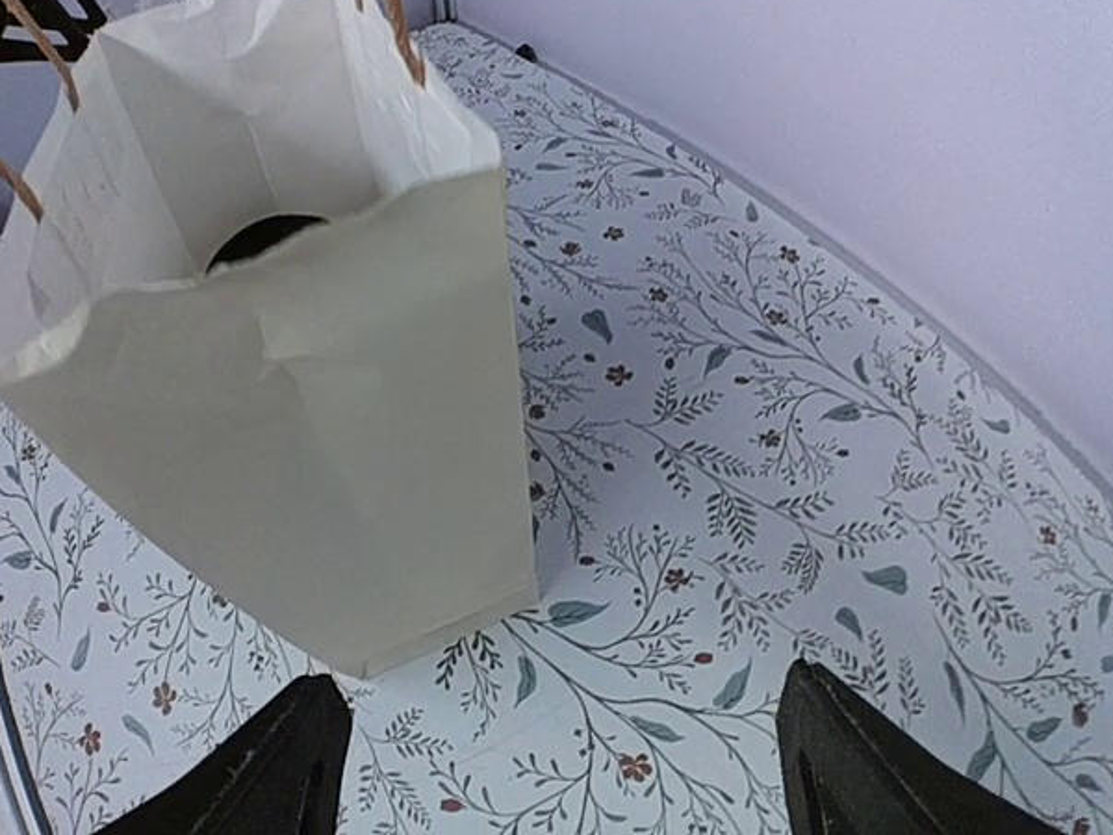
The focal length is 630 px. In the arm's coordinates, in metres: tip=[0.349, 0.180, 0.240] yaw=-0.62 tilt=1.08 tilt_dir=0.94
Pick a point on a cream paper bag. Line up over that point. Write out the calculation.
Cream paper bag: pixel (297, 416)
Going straight down, the gripper lands at: (552, 765)
Gap right in the picture: about -0.060 m
Gap up in the picture: about 0.064 m
Picture right, in the arm's axes = (cos(yaw), sin(yaw)) = (cos(-0.62), sin(-0.62)) = (0.814, -0.581)
Picture up, in the arm's axes = (-sin(yaw), cos(yaw)) = (0.581, 0.814)
Move = gap right * picture right + gap up * picture up = -0.060 * (0.814, -0.581) + 0.064 * (0.581, 0.814) = (-0.012, 0.087) m
Target = tip + move = (0.349, 0.180) + (-0.012, 0.087) = (0.337, 0.267) m
Length of the move = sqrt((-0.012)^2 + 0.087^2) = 0.088 m
Lined up to begin with (within 0.02 m)? 0.088 >= 0.02, so no
